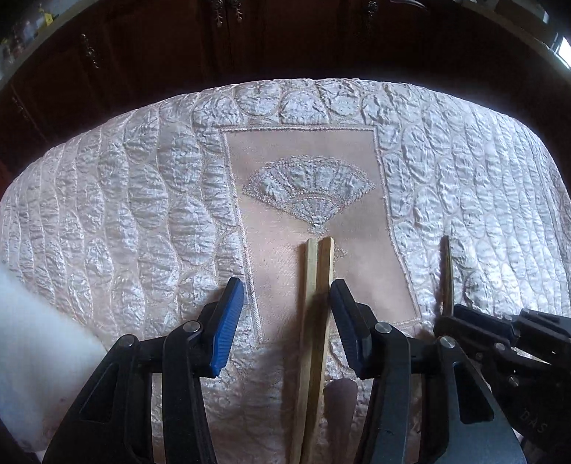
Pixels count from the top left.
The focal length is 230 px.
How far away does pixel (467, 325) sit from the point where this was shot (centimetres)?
about 9.5 cm
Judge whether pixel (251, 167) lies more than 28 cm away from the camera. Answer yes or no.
no
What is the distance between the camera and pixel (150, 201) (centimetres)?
about 12.9 cm
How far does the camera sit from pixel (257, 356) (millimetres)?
about 111 mm
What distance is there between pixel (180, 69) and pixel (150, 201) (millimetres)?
about 629 mm
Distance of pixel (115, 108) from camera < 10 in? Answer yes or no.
no
